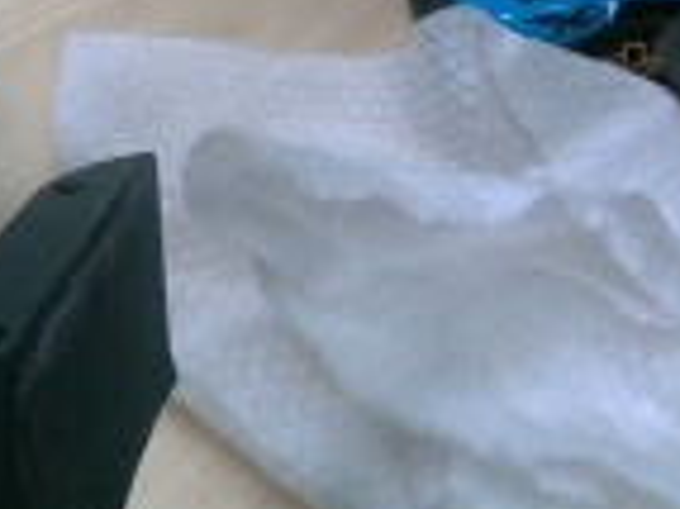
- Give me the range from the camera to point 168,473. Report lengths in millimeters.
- Depth: 162 millimeters.
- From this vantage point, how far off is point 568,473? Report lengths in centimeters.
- 14.8 centimeters, roughly.
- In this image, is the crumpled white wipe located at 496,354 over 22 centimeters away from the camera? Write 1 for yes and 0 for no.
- 0
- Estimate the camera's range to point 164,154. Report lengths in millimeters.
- Approximately 196 millimeters.
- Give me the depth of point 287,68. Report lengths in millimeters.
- The depth is 206 millimeters.
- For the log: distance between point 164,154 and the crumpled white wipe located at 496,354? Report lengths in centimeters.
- ~7.5 centimeters
